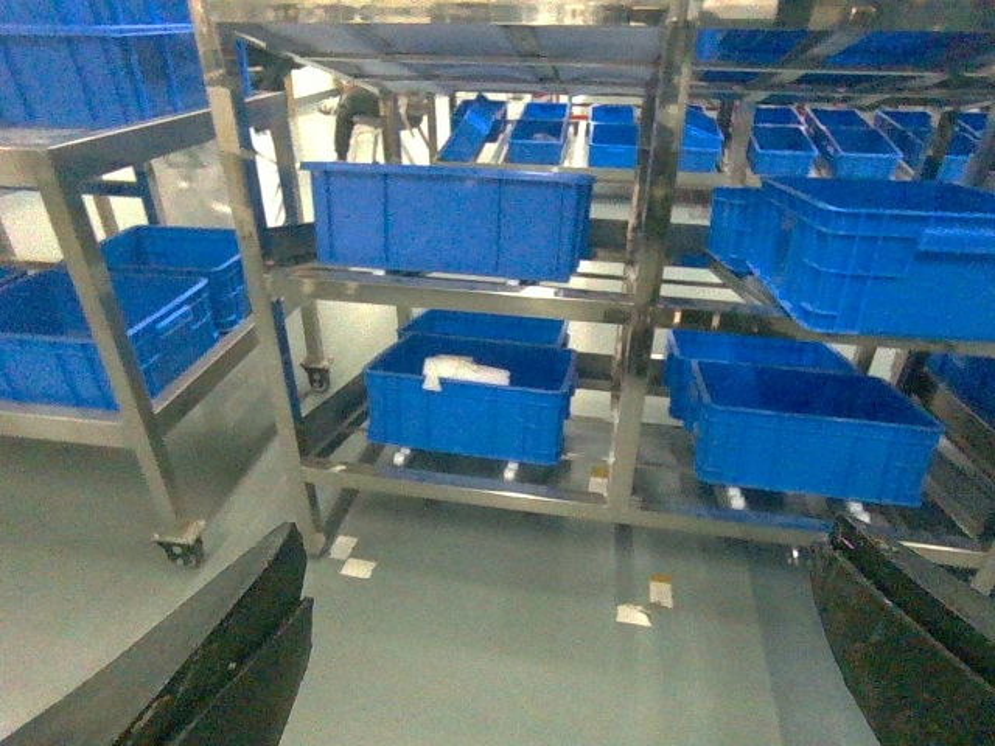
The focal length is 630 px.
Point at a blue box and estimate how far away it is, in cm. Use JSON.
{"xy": [509, 423], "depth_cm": 126.8}
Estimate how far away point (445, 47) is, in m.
1.011
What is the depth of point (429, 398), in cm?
127.3
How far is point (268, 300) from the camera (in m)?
1.084
